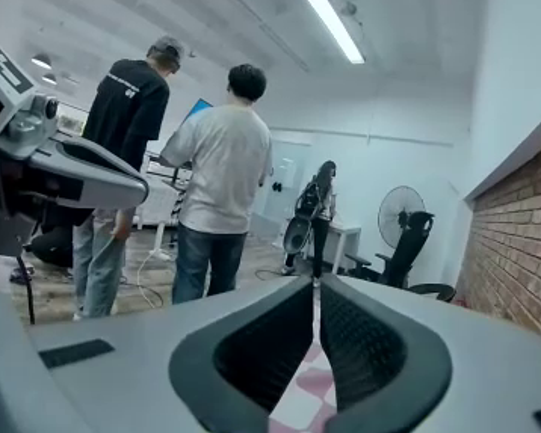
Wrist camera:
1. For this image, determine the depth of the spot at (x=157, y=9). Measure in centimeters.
306.4 cm
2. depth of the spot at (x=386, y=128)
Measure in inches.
113.1 in
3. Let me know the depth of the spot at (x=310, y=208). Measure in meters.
2.739 m
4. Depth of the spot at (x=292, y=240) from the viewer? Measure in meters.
2.874 m
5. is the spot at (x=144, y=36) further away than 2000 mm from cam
yes
